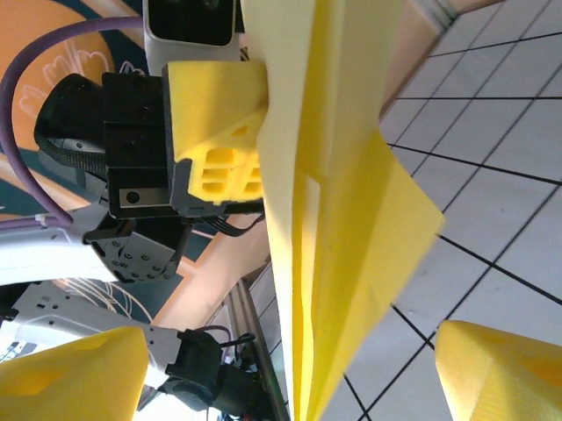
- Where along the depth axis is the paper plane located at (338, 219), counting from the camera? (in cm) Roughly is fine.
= 9
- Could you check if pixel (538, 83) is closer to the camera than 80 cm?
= Yes
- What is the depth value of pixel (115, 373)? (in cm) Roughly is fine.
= 8
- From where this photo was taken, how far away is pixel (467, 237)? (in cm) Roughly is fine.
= 38
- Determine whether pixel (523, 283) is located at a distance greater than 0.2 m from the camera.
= Yes
